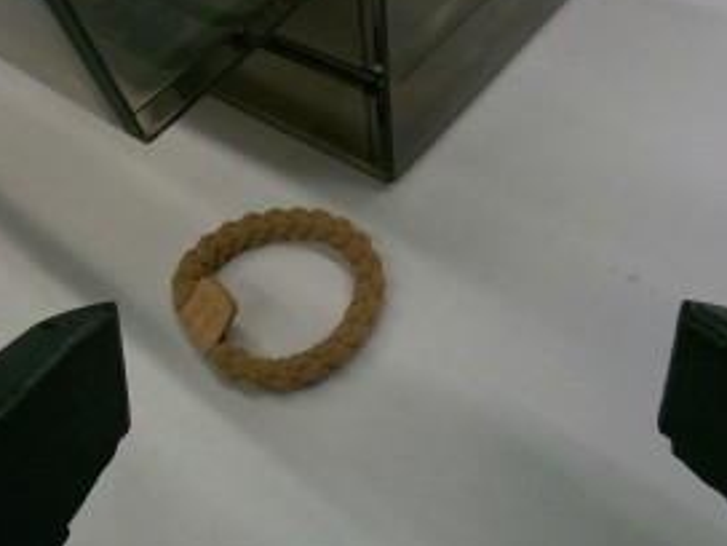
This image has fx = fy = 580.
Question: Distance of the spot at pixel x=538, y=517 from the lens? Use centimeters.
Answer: Approximately 12.2 centimeters.

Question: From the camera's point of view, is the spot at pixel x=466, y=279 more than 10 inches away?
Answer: No

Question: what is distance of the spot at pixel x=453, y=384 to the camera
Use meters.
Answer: It's about 0.140 meters away.

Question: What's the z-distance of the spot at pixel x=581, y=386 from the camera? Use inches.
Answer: It's 5.4 inches away.

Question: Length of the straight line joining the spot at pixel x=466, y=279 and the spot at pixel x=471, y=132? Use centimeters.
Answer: They're about 5.5 centimeters apart.

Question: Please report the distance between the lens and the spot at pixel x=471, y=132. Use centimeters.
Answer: Estimated at 18.6 centimeters.

